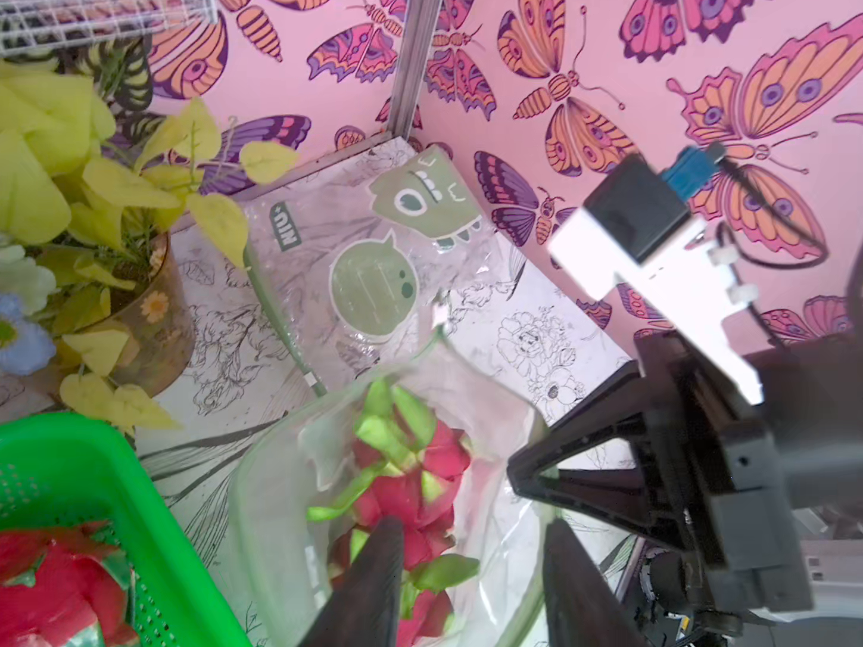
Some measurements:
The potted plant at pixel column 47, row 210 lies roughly 337 mm from the fingertips.
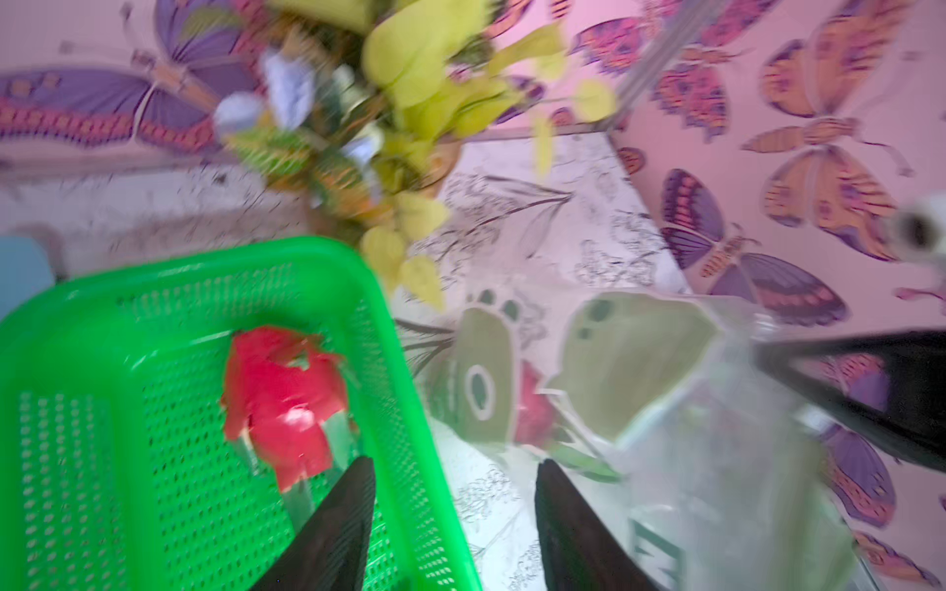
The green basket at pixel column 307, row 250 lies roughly 264 mm from the fingertips.
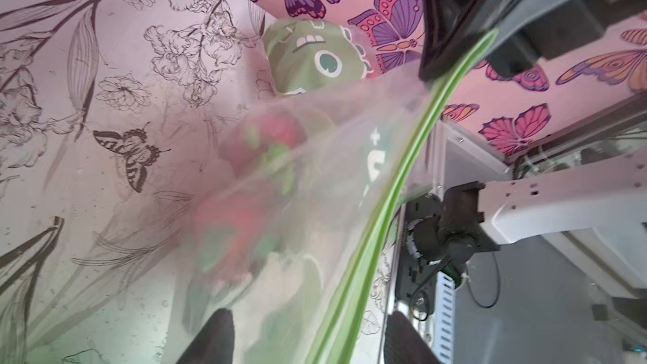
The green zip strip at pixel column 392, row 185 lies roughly 52 mm from the fingertips.
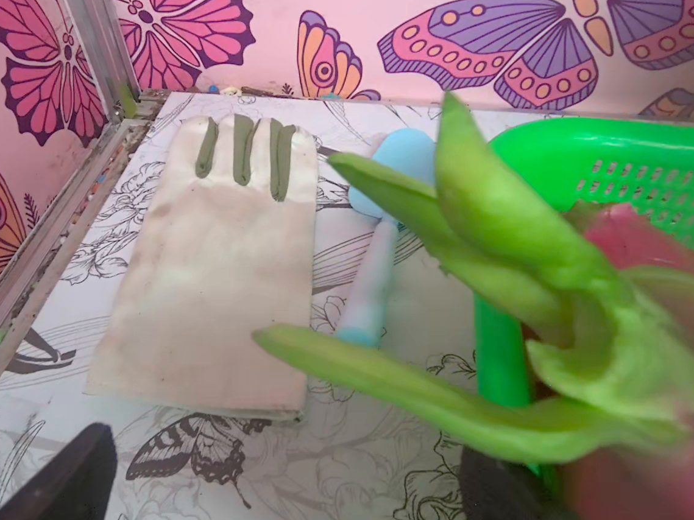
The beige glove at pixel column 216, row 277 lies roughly 195 mm from the fingertips.
